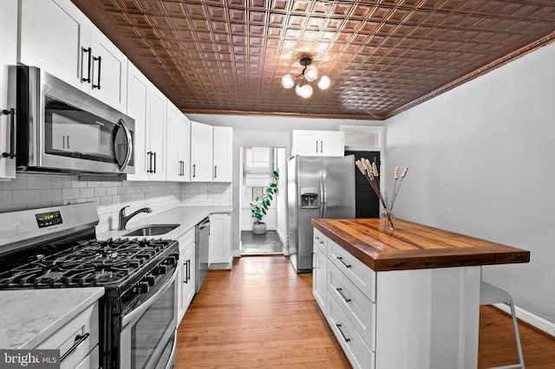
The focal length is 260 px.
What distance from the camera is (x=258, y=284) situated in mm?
3414

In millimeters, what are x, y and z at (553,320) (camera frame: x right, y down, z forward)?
(2418, 1188, 2260)

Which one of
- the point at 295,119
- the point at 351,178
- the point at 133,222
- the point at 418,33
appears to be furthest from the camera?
the point at 295,119

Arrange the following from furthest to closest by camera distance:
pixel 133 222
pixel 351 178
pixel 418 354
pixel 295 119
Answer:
pixel 295 119 → pixel 351 178 → pixel 133 222 → pixel 418 354

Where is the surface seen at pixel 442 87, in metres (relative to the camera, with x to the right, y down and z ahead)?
(2.24, -1.31, 3.50)

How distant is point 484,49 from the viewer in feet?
8.27

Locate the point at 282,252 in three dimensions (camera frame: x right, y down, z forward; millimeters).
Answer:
(90, 1291, 4895)

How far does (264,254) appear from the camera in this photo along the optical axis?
4.76 metres

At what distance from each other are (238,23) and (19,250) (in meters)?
2.08

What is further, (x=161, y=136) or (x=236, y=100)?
(x=236, y=100)

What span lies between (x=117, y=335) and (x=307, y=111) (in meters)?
4.25

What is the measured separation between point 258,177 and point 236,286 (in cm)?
358

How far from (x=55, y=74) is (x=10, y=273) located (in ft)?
3.06

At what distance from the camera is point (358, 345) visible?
1681 mm

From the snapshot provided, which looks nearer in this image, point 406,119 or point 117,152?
point 117,152

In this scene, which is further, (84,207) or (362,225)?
(362,225)

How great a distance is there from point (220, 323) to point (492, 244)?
7.55ft

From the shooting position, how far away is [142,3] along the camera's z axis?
1.88 meters

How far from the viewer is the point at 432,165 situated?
3.73 metres

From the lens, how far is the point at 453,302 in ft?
5.08

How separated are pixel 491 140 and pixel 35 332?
3.80 metres

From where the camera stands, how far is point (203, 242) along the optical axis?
3223 mm

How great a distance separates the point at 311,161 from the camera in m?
3.94
